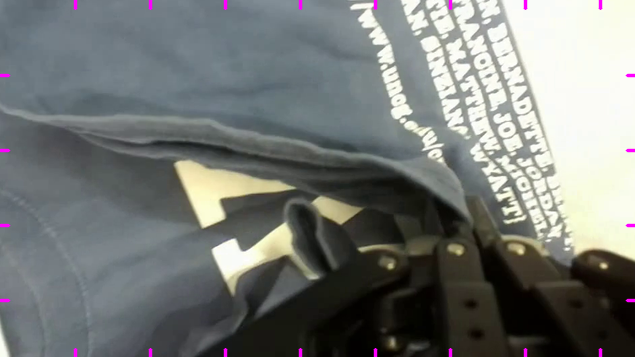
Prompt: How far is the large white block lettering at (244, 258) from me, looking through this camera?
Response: 29.0 cm

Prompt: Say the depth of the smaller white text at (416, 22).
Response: 29.1 cm

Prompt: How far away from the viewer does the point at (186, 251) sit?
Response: 28.3 cm

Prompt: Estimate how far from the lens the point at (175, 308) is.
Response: 28.6 cm

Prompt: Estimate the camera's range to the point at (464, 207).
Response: 15.1 cm

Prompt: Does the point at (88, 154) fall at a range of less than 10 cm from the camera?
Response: no

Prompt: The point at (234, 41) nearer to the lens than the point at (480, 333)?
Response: no

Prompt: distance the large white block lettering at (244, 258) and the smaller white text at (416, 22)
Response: 17.2 cm

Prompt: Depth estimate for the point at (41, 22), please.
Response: 24.9 cm

